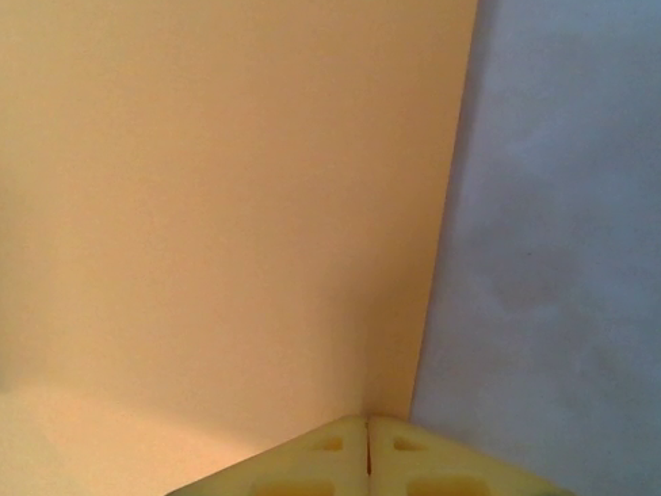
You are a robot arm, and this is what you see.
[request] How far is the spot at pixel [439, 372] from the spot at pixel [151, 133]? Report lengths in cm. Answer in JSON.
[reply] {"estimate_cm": 6.3}
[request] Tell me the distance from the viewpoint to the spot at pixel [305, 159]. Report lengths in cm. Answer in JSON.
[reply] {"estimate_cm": 8.4}
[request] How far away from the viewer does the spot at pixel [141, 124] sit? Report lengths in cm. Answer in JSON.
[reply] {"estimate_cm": 9.3}
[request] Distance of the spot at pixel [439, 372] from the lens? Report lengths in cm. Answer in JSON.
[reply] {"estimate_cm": 8.6}
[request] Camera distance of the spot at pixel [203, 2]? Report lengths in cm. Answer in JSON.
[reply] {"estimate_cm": 8.3}
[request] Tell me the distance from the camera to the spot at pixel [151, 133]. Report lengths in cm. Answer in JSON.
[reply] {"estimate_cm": 9.3}
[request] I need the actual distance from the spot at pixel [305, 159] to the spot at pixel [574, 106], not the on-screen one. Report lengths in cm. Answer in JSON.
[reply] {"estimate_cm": 4.0}
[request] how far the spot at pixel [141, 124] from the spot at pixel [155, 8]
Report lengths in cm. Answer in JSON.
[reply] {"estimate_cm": 1.9}
